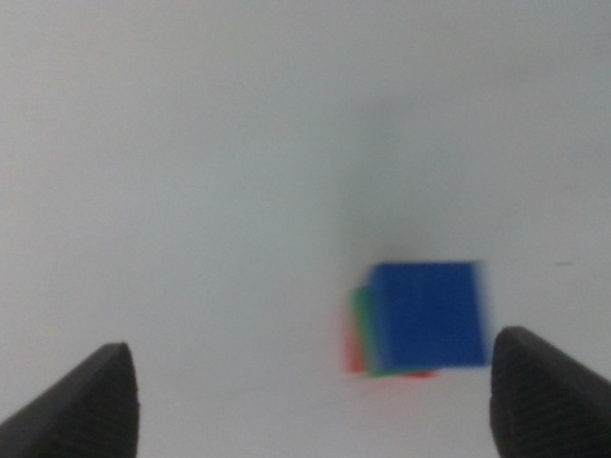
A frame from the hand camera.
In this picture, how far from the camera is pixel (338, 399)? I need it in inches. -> Approximately 16.2 in.
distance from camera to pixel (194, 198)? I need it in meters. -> Approximately 0.445 m.
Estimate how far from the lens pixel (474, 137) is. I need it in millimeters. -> Approximately 480 mm.
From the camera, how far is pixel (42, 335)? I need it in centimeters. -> Approximately 41.4 cm.
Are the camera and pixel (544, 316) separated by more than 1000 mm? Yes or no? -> No.
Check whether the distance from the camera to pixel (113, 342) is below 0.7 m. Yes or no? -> Yes.
